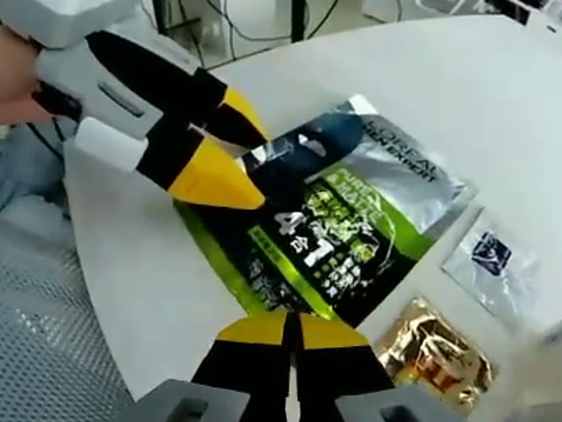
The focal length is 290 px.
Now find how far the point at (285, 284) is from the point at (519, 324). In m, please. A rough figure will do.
In the real scene, the point at (519, 324) and the point at (285, 284) are separated by 0.13 m, point to point.

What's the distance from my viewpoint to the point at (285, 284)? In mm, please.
In this image, the depth of the point at (285, 284) is roughly 134 mm.

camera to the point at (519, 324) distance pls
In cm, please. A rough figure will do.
In this image, the depth of the point at (519, 324) is roughly 11 cm.

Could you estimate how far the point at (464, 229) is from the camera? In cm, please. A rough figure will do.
The point at (464, 229) sits 15 cm from the camera.

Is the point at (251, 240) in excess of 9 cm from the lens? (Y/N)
Y

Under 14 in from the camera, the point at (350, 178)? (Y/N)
Y

